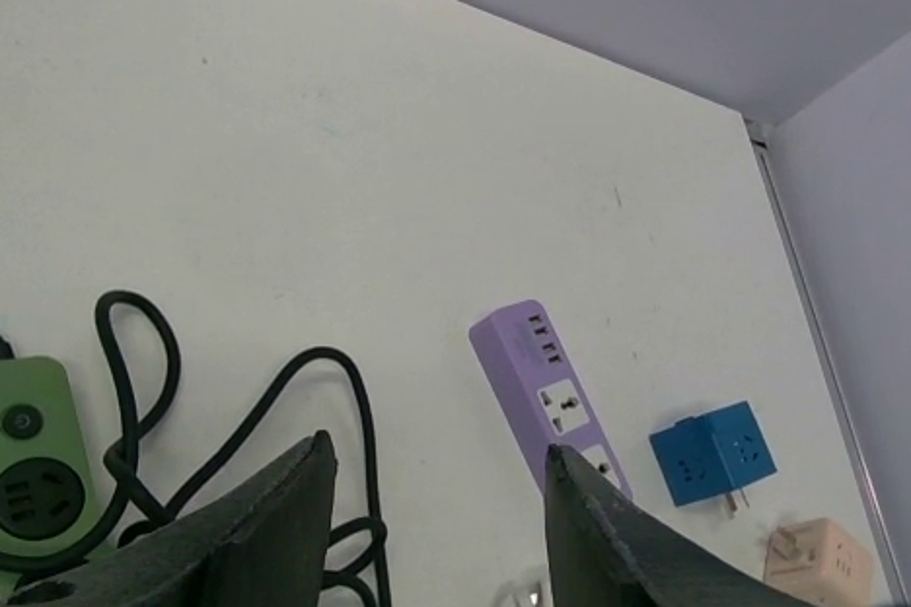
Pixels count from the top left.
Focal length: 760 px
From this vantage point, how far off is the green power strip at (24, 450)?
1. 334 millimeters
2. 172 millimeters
1. 334 millimeters
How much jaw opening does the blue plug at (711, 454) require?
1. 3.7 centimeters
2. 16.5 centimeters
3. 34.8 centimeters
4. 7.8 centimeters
4. 7.8 centimeters
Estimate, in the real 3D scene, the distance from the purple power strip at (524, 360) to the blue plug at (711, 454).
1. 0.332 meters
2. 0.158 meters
2. 0.158 meters
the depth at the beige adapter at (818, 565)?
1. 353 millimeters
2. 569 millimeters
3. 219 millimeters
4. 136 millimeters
2. 569 millimeters
